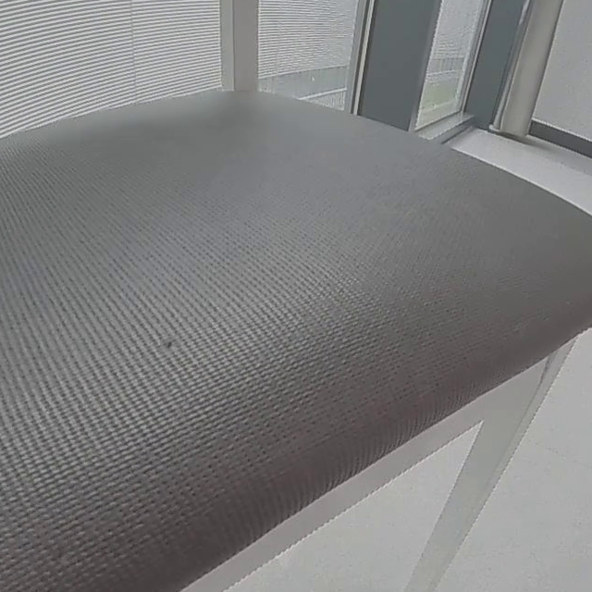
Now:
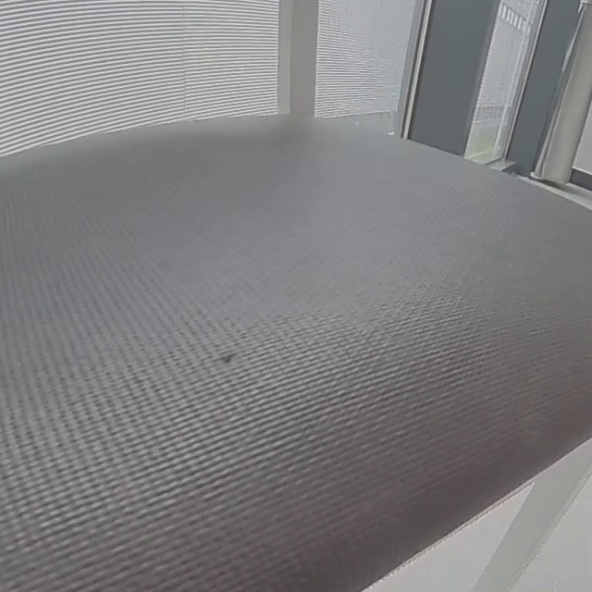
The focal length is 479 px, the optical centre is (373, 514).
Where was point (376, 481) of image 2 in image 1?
[285, 433]
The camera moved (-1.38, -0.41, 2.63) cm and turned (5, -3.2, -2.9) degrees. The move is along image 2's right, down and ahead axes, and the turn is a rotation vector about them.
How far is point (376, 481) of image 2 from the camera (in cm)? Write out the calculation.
Same point in image 1: (285, 433)
Lens distortion: small
Without the rotation = (285, 433) rotated by (-5, 3.2, 2.9) degrees = (316, 472)
Disparity in x = 316 − 376 = -60 px
Pixels from centre = 316 − 373 = -57 px
Depth = (focal length × move right − pixels from centre × move ahead) / disparity = (479 × (-1.38) − (-57) × 2.63) / (-60) = (-661.02 − (-149.91)) / (-60) = -511.11 / (-60) = 8.5 cm
